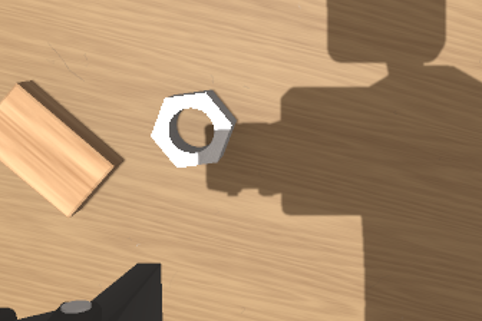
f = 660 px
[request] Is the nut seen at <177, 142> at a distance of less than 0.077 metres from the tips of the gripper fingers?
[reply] no
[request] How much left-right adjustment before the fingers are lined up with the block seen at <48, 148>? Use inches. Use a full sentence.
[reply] To line the gripper up with the block seen at <48, 148>, it needs to move 5.3 inches left.
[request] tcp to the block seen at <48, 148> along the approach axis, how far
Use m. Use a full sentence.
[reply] Along the gripper's pointing direction, the block seen at <48, 148> lies ahead of the fingertips by 0.159 metres.
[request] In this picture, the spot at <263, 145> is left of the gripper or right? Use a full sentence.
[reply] Relative to my fingers, the spot at <263, 145> is on my left.
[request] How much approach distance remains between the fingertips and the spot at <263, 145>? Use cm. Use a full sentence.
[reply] Along where the gripper points, the separation between its tips and the spot at <263, 145> is 17.6 centimetres.
